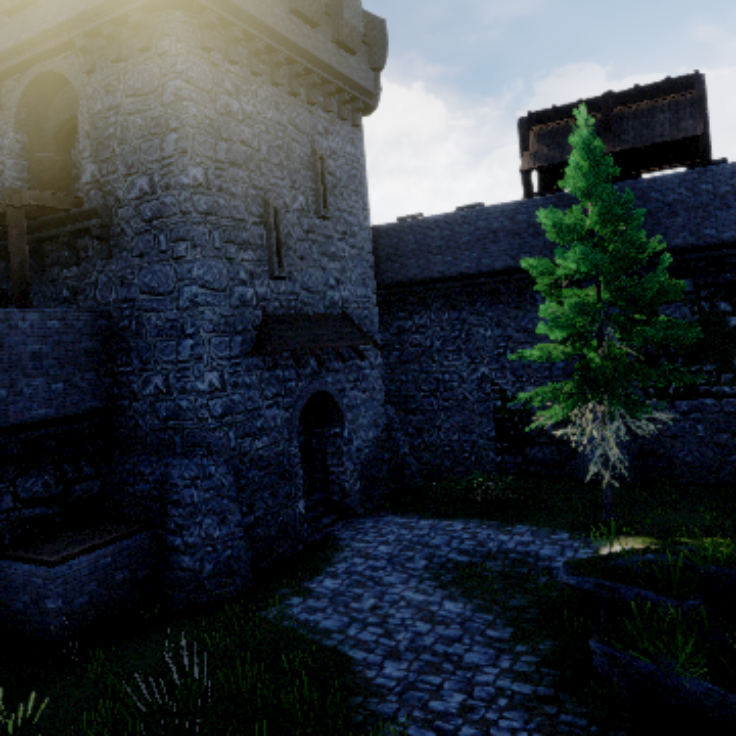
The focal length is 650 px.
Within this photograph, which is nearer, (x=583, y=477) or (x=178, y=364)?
(x=178, y=364)

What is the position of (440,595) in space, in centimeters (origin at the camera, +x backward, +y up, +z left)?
(-1398, -469, -144)

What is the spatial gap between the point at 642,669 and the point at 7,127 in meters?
19.9

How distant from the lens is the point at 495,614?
43.1 ft

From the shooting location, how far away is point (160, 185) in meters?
15.4

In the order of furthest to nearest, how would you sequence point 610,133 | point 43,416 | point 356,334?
point 610,133 → point 356,334 → point 43,416

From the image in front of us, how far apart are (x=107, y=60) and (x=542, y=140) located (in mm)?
16799

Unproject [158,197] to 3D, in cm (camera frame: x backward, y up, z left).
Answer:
(-1549, 420, 517)

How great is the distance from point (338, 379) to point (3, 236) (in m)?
10.8

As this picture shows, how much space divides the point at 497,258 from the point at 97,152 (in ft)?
50.4

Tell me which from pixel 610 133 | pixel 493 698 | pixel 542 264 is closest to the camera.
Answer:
pixel 493 698

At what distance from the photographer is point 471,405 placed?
89.3 ft

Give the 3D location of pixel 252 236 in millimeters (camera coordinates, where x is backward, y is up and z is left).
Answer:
(-17141, 3549, 3128)

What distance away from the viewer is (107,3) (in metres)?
15.1

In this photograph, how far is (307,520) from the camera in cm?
1943

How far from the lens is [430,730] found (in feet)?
29.9

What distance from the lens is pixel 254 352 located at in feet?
55.0

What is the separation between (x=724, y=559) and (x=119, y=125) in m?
15.7

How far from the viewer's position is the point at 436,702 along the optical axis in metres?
9.83

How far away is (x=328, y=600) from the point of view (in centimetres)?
1371

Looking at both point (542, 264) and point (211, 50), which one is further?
point (542, 264)

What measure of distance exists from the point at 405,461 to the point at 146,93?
1497 cm

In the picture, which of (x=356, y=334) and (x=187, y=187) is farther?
(x=356, y=334)
